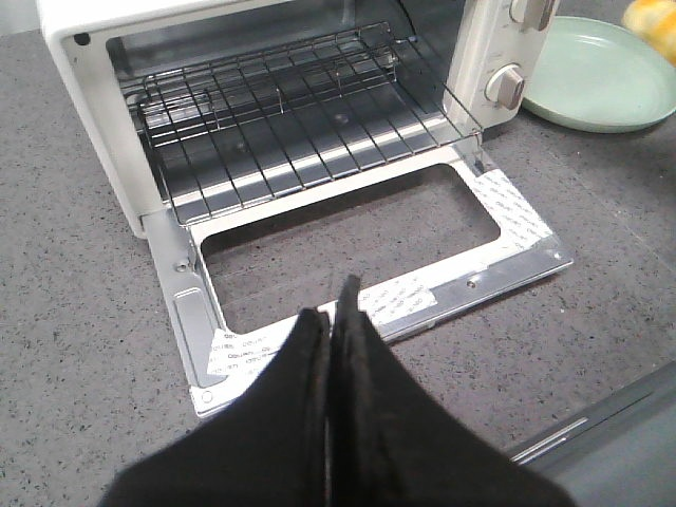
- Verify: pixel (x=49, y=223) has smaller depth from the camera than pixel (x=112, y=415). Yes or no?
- no
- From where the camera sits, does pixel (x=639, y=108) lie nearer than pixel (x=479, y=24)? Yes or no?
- no
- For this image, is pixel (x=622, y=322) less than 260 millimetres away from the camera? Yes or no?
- no
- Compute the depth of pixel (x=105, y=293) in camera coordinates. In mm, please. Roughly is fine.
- 400 millimetres
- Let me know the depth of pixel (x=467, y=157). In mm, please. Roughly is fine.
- 447 millimetres
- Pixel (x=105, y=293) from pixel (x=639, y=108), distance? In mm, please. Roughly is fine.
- 544 millimetres
